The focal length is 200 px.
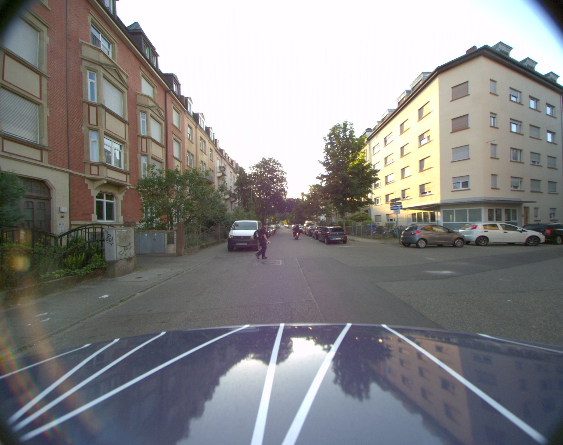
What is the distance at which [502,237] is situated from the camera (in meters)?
12.3

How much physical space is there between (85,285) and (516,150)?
3285 cm

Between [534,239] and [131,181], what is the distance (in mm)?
27261

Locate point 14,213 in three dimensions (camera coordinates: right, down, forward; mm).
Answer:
(-5319, -226, 3915)

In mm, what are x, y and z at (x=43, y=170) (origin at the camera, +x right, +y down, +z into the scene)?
(-11337, -2553, 9384)

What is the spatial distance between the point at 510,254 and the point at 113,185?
74.9ft

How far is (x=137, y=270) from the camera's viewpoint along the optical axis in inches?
298

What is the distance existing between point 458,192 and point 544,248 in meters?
8.36

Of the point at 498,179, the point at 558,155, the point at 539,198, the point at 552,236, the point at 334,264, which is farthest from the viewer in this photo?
the point at 558,155

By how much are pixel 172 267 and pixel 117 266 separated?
2.33 m

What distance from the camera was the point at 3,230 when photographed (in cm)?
379

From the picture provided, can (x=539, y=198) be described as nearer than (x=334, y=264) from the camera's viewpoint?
No

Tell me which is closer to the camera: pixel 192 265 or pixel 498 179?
pixel 192 265

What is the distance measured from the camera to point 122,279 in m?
6.15

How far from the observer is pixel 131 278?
6.44 m

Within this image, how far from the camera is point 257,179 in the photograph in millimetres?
36833

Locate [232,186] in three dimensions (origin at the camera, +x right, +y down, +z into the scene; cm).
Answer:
(-1145, -855, 4493)

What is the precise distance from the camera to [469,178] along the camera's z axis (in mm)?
18007

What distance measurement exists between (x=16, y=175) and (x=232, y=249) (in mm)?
9671

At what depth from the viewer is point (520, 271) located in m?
6.61

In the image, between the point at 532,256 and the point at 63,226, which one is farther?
the point at 63,226

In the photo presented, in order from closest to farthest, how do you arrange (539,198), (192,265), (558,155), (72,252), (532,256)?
(72,252)
(192,265)
(532,256)
(539,198)
(558,155)

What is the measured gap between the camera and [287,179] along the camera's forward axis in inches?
1499
